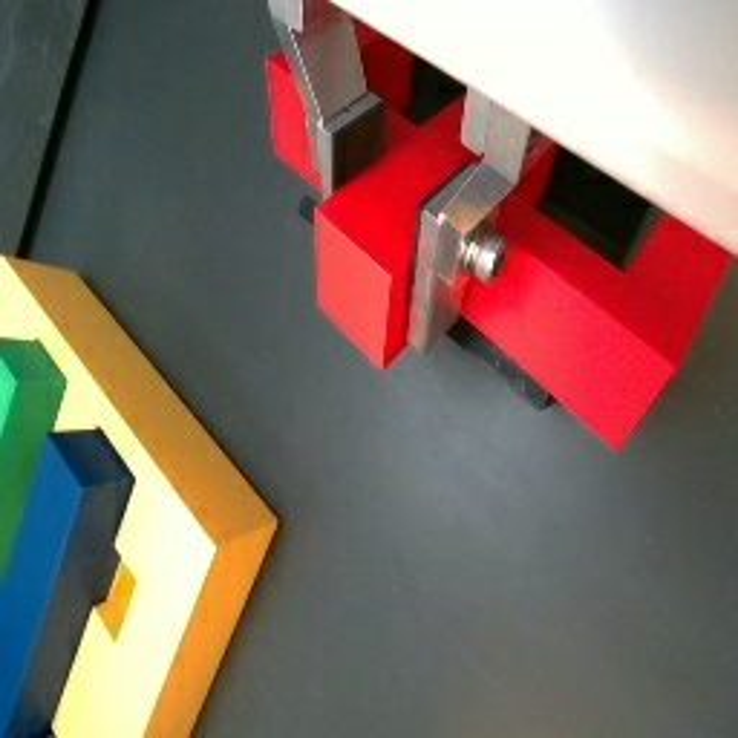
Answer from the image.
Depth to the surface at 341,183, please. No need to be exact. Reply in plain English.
The camera sees the surface at 341,183 at a depth of 6 inches.
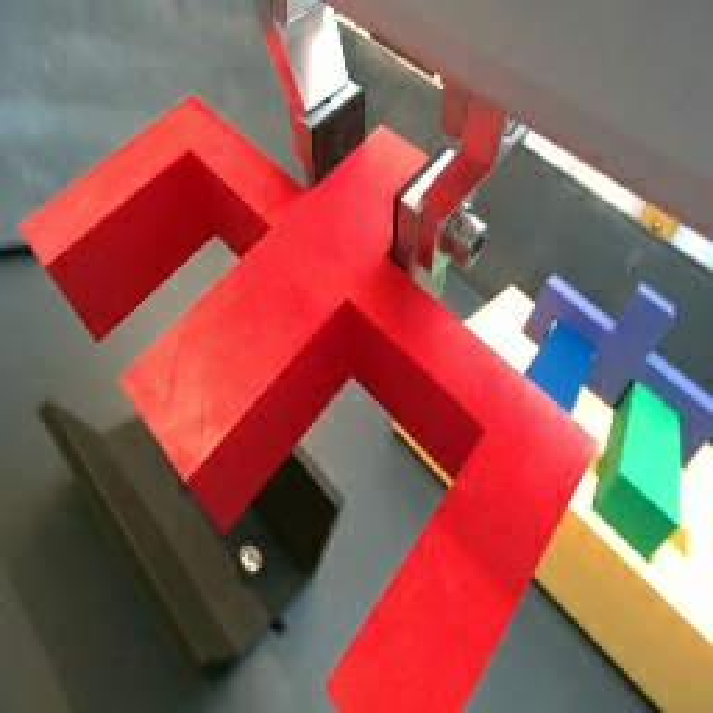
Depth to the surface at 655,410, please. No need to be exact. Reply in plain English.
The camera sees the surface at 655,410 at a depth of 13 inches.
